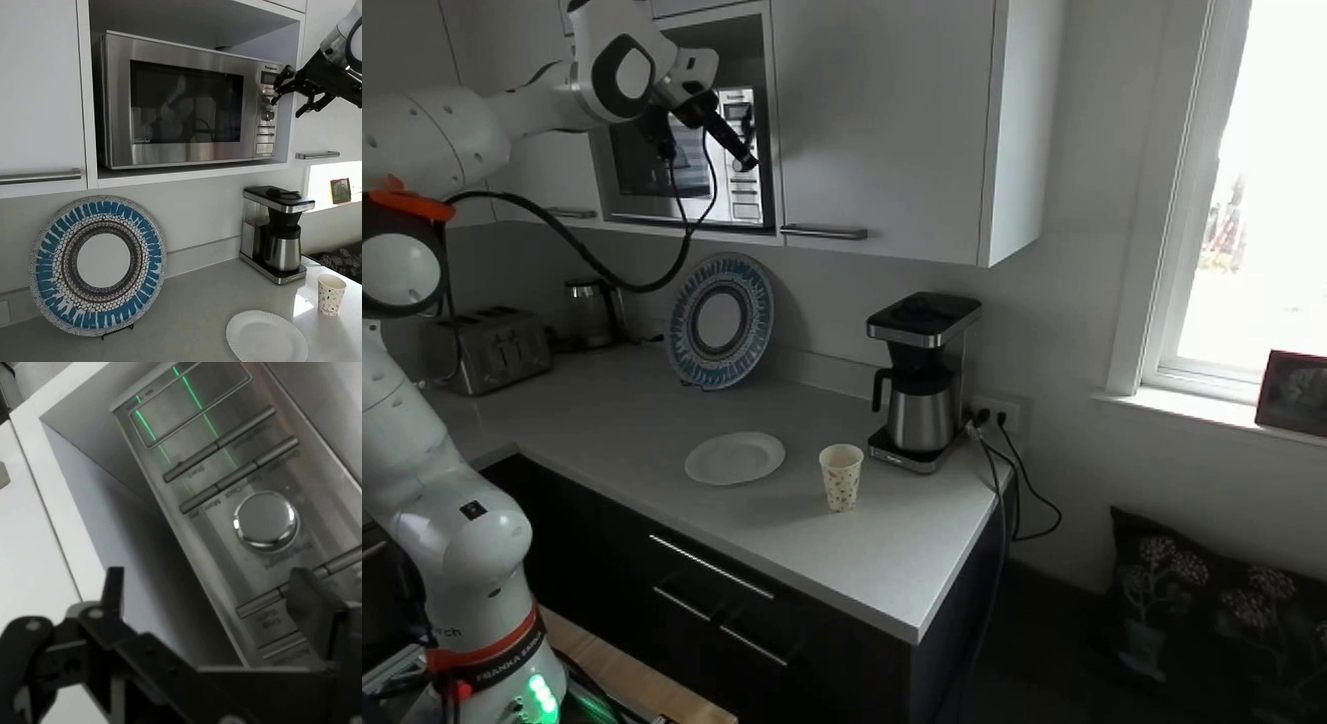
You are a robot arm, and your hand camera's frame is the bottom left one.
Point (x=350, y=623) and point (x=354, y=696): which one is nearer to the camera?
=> Point (x=354, y=696)
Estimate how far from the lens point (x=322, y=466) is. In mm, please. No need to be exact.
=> About 190 mm
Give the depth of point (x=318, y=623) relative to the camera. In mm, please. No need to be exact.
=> About 144 mm
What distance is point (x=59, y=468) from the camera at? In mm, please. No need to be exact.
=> About 218 mm
